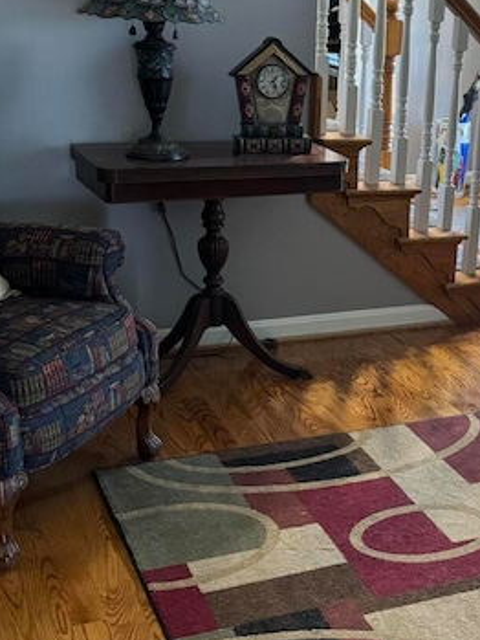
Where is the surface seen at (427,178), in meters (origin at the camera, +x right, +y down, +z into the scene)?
(0.71, -0.53, 4.07)

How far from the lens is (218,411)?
11.5ft

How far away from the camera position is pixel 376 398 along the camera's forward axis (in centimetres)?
359

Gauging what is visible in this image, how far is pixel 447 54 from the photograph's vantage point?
6.27 m

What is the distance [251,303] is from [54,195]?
2.69 ft

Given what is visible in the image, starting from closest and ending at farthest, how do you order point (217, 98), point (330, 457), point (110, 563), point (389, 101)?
point (110, 563) < point (330, 457) < point (217, 98) < point (389, 101)

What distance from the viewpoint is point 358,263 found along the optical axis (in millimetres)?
4079

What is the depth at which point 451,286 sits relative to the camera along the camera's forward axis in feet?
13.8

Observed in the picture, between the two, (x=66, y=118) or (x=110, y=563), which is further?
(x=66, y=118)

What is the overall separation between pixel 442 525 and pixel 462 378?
103 cm

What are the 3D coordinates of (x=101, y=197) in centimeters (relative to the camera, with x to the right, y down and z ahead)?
(-41, -37, 334)

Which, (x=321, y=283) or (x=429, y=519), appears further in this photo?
(x=321, y=283)

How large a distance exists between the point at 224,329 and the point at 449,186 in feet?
3.38

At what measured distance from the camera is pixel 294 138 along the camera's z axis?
11.7 ft

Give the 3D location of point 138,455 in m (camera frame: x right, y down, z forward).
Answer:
(-0.28, 0.39, 3.19)

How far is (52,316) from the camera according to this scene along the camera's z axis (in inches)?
113

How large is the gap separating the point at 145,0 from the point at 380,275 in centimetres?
147

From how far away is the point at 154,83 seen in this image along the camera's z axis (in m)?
3.37

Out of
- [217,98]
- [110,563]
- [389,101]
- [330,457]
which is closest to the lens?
[110,563]

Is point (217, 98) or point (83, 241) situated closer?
point (83, 241)

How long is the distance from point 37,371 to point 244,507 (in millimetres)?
666

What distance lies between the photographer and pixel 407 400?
3.58 metres

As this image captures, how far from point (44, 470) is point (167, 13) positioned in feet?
4.38
